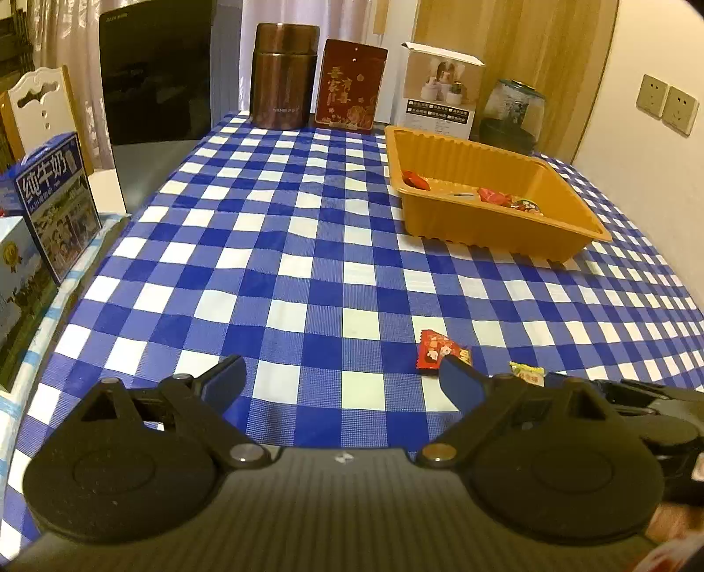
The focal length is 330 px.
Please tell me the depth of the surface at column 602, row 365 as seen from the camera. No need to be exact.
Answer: Approximately 23 centimeters.
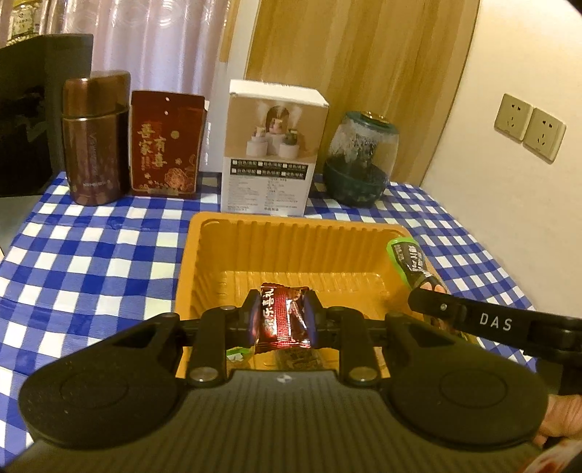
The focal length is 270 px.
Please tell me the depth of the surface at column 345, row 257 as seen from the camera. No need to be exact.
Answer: Approximately 34 centimeters.
